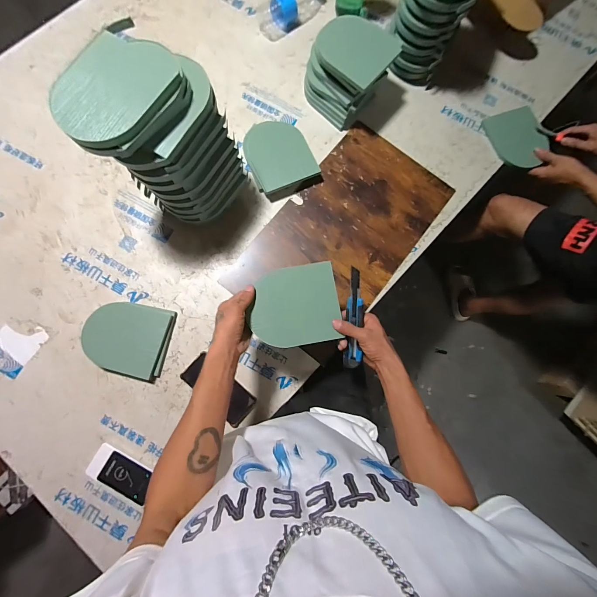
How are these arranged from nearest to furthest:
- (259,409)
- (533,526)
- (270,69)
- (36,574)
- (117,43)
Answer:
(533,526), (117,43), (259,409), (270,69), (36,574)

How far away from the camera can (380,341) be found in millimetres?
522

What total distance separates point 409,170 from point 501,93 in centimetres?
37.4

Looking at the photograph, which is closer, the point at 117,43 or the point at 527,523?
the point at 527,523

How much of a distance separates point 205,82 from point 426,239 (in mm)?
585

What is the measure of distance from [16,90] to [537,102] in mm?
1417

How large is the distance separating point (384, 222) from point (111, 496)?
87.1 centimetres

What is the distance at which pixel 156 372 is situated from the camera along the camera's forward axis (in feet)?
2.170

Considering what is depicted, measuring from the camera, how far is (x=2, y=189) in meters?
0.713

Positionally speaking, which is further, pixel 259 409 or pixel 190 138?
pixel 259 409

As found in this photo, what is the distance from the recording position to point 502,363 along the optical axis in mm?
1627

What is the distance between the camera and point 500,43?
0.850m

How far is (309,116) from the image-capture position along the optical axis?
792mm

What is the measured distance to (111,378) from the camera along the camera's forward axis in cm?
65.9

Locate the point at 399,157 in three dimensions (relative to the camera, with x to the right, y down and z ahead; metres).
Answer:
(0.274, -0.379, 0.796)

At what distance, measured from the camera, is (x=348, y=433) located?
1.669 feet

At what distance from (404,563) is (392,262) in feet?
2.050

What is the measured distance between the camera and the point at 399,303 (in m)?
1.449

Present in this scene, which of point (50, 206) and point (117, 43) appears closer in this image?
point (117, 43)

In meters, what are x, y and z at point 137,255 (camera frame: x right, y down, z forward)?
(-0.387, -0.103, 0.710)

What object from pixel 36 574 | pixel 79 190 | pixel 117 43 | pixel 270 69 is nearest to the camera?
pixel 117 43

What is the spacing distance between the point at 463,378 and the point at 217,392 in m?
1.748

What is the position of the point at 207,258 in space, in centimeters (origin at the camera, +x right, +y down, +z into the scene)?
(-22.2, -9.8, 71.8)
